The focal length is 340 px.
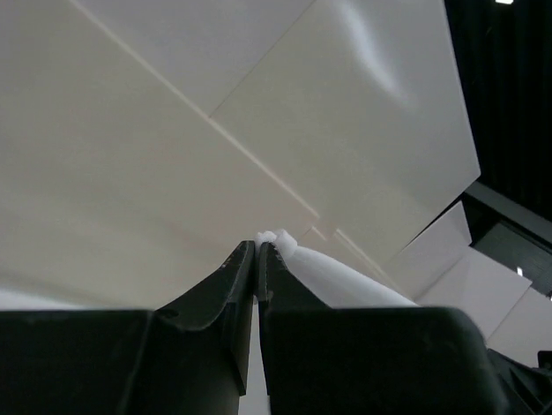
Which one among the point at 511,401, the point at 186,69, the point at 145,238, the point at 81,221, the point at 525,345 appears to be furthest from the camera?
the point at 525,345

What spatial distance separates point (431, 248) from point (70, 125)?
1606 millimetres

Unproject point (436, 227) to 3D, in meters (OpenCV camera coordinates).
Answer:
(0.734, 0.091, 1.587)

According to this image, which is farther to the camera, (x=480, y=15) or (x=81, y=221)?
(x=480, y=15)

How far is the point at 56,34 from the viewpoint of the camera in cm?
52.1

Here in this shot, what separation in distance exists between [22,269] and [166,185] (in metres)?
0.348

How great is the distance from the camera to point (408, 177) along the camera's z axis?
4.116 ft

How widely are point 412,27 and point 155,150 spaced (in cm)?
70.7

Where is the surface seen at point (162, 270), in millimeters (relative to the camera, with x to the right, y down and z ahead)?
(-304, 169, 912)

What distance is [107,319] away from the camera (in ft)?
0.109

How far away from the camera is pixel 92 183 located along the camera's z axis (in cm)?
67.8

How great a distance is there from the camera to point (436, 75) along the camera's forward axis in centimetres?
102.8

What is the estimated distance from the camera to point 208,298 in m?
0.084

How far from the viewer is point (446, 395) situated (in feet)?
0.097

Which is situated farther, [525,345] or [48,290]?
[525,345]

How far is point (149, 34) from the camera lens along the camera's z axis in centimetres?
59.3

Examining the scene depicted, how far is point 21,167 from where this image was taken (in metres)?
0.597

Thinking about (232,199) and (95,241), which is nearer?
(95,241)

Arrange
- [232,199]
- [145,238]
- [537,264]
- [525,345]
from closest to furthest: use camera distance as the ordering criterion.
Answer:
[145,238] → [232,199] → [525,345] → [537,264]

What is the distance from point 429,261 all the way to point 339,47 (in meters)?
1.329

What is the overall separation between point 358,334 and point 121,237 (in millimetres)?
840

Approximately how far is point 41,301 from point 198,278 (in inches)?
15.62

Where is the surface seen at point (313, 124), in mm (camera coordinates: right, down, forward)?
(96, -212, 889)
